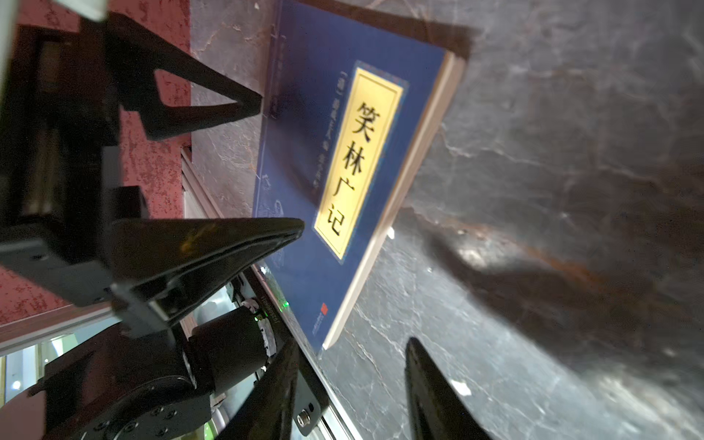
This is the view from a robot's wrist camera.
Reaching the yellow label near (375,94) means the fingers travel 1.4 centimetres right, 8.2 centimetres up and 6.3 centimetres forward.
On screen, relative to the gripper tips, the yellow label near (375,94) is higher.
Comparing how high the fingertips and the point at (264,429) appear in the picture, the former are higher.
